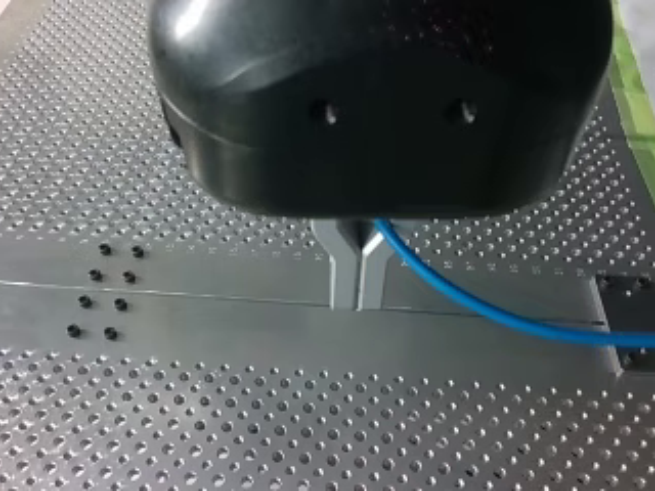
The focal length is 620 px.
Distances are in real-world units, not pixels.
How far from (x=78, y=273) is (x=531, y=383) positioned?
15.65 inches

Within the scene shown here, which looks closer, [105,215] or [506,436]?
[506,436]

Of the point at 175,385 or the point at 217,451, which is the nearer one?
the point at 217,451

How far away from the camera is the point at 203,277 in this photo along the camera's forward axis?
1.821ft

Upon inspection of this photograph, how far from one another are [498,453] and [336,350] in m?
0.145

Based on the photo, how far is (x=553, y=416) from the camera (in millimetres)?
480

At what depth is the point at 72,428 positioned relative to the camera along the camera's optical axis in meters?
0.455

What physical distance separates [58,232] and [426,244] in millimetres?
349

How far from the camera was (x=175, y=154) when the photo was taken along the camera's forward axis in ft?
2.182

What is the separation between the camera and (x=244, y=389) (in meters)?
0.483

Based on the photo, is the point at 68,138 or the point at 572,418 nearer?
the point at 572,418

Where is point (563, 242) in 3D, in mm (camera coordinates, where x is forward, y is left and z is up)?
(602, -226, 3)

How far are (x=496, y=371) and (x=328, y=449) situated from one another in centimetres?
15.2

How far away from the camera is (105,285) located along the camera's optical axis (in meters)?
0.543

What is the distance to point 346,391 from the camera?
0.485 metres

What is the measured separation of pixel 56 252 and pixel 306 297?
234 millimetres

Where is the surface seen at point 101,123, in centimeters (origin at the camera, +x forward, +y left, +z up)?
(69.4, 25.2, 13.6)

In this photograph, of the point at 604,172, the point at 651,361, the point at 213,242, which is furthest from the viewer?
the point at 604,172

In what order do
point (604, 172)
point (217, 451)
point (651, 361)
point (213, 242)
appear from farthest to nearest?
point (604, 172) → point (213, 242) → point (651, 361) → point (217, 451)

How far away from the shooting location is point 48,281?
54.4cm

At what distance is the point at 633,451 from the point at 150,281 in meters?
0.412

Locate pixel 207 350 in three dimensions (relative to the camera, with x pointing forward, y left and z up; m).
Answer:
(0.504, 0.098, -0.086)

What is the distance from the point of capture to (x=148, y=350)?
19.74 inches
